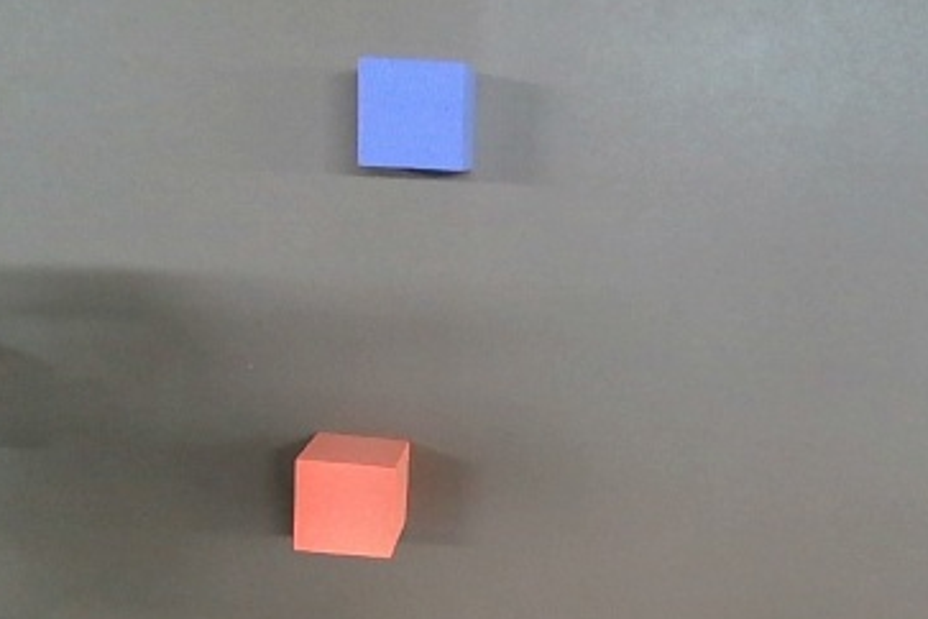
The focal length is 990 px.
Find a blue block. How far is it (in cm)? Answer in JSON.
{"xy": [417, 106], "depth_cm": 56.1}
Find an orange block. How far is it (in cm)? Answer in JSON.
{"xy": [351, 477], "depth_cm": 61.2}
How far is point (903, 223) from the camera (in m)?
0.630
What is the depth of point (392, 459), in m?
0.633
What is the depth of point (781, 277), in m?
0.639
